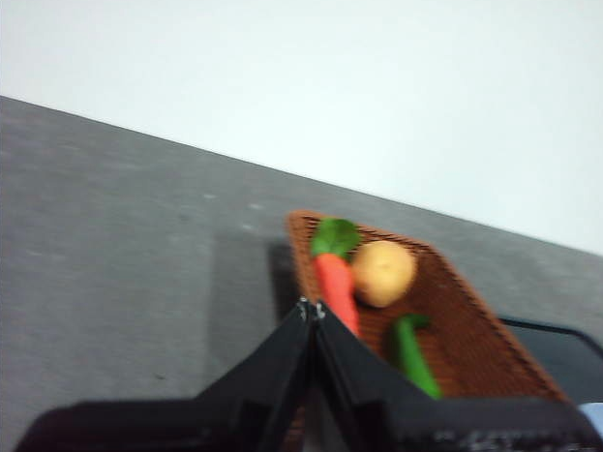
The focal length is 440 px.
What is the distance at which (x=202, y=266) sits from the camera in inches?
16.72

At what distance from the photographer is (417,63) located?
73.8 centimetres

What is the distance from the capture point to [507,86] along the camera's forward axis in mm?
788

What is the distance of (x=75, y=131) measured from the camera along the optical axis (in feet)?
2.038

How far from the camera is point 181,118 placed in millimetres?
709

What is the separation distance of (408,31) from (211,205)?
1.428ft

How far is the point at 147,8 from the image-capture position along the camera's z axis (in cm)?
62.6

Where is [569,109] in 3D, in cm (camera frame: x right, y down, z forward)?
(51.5, -22.3, 83.6)

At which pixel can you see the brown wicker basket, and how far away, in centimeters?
(479, 334), 39.7 centimeters

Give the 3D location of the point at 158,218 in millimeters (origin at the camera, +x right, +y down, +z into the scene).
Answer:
(-155, -8, 480)

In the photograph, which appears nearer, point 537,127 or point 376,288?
point 376,288

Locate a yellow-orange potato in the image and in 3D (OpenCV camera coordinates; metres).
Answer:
[382,272], at (0.077, 0.044, 0.416)

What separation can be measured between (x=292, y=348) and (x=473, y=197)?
0.882m

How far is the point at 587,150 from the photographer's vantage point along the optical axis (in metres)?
0.891

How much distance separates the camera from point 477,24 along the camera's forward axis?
28.56 inches

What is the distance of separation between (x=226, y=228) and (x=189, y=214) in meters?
0.046

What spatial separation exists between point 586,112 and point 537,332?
527 millimetres

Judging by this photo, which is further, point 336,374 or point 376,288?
point 376,288

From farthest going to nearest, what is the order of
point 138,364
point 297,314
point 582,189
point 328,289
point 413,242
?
point 582,189
point 413,242
point 328,289
point 138,364
point 297,314

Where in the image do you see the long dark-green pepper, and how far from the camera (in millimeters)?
(413, 356), 342 millimeters
